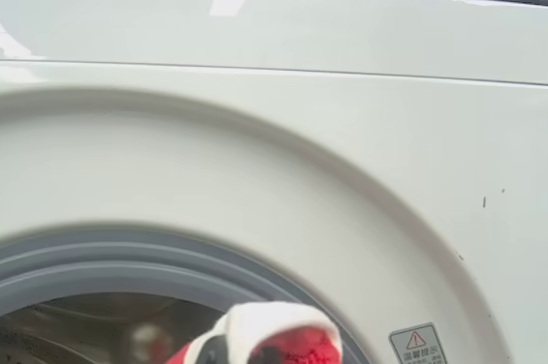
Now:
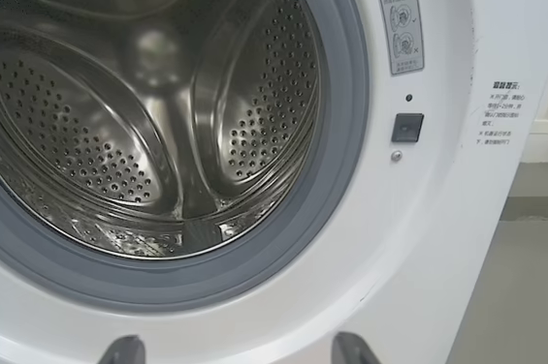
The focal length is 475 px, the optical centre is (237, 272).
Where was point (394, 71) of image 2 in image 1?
out of view
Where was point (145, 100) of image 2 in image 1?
out of view
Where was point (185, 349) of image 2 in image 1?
out of view
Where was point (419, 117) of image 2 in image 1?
out of view
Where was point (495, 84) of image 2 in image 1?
out of view
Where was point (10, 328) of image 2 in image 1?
out of view
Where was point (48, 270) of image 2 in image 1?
out of view
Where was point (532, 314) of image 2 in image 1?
out of view
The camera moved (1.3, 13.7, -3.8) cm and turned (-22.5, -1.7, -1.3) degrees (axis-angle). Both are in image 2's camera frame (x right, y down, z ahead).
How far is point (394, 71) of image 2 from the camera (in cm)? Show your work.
Match in image 1: out of view, so can't triangulate
Depth by eye ≈ 34.2 cm
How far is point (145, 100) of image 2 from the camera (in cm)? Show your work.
Match in image 1: out of view, so can't triangulate
Depth by eye ≈ 66.5 cm
